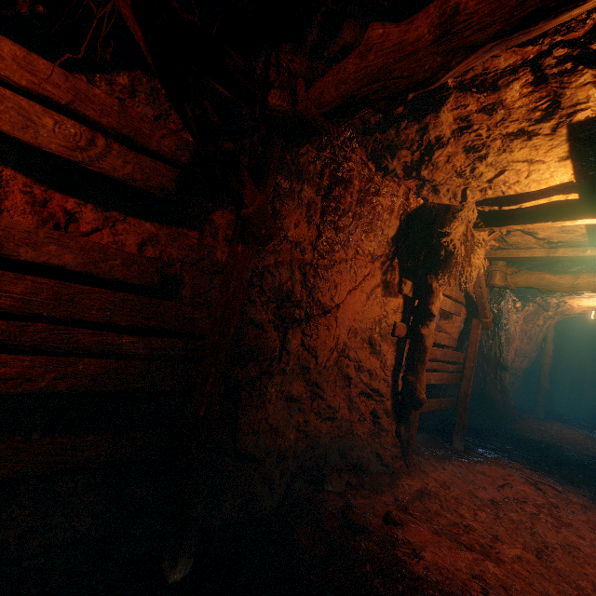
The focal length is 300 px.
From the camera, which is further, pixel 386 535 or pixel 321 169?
pixel 321 169

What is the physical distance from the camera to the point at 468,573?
271cm

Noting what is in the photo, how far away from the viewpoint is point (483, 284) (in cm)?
612

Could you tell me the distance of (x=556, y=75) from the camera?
2340 mm

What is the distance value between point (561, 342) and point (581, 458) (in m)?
9.31

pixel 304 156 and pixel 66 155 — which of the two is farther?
pixel 304 156

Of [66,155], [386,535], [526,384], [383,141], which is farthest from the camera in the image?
[526,384]

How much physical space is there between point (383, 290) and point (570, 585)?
12.6ft

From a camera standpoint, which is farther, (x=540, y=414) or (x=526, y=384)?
(x=526, y=384)

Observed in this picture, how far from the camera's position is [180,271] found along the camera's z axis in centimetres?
261

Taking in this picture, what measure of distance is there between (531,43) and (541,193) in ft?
9.26

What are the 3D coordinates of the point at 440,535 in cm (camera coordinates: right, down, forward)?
(156, 260, 325)

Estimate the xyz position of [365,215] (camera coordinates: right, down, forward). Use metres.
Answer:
(1.00, -1.23, 4.43)

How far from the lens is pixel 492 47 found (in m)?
1.55

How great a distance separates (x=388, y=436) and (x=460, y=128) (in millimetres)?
4312

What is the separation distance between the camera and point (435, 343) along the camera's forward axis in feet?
19.0

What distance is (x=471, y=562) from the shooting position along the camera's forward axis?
2.88m

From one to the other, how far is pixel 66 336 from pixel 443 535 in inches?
162

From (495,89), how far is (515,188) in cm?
214

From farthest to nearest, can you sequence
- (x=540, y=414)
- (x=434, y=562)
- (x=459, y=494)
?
1. (x=540, y=414)
2. (x=459, y=494)
3. (x=434, y=562)

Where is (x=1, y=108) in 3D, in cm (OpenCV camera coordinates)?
(-167, -107, 167)

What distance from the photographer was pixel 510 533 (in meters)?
3.68

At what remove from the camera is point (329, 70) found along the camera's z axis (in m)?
2.33
